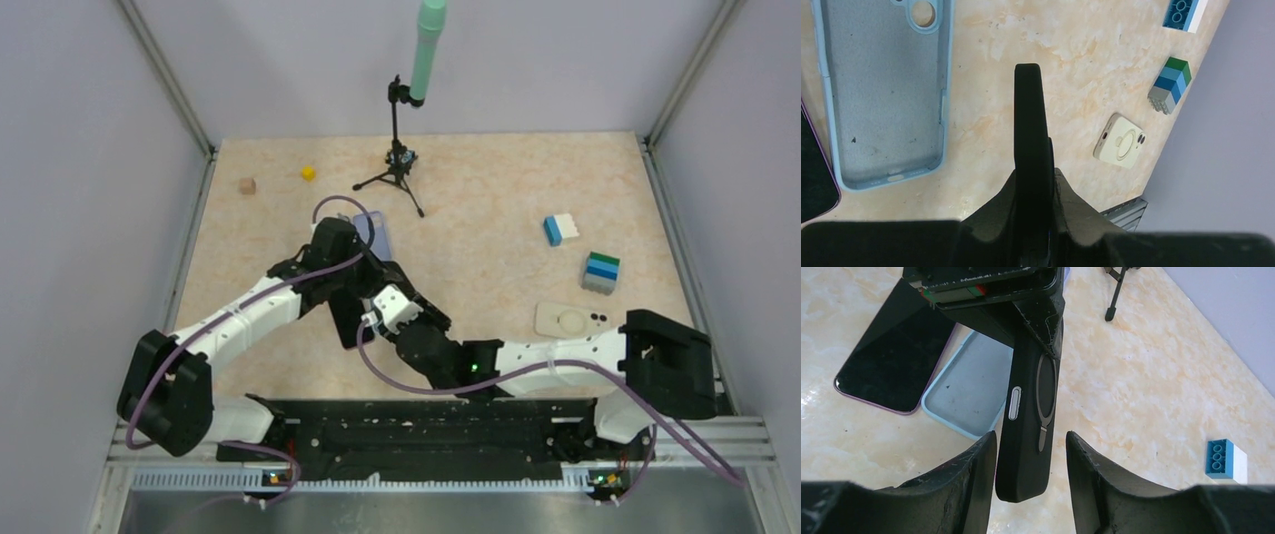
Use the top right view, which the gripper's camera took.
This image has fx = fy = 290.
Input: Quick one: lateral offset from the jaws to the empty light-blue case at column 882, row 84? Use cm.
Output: 10.1 centimetres to the left
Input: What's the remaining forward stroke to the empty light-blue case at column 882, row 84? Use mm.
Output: 66 millimetres
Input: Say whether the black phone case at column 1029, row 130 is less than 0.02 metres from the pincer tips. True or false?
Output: false
